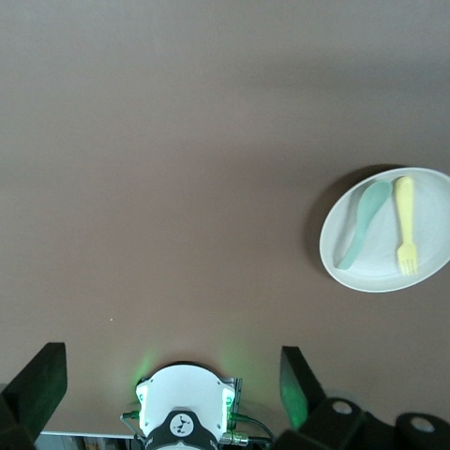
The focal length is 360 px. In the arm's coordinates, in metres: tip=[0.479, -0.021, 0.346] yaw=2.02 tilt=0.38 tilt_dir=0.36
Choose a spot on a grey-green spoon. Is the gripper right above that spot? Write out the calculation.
Grey-green spoon: pixel (376, 194)
Going straight down, the gripper lands at: (197, 156)
Gap right in the picture ≈ 0.239 m
Gap up in the picture ≈ -0.051 m
Picture right, in the arm's axes = (cos(yaw), sin(yaw)) = (cos(2.02), sin(2.02)) = (-0.434, 0.901)
Picture up, in the arm's axes = (-sin(yaw), cos(yaw)) = (-0.901, -0.434)
Move = gap right × picture right + gap up × picture up = 0.239 × (-0.434, 0.901) + (-0.051) × (-0.901, -0.434) = (-0.058, 0.237) m
Goal = tip + move = (0.479, -0.021) + (-0.058, 0.237) = (0.421, 0.216) m
Distance to move = √((-0.058)² + 0.237²) = 0.244 m
Lined up (within 0.02 m)? 0.244 ≥ 0.02, so no
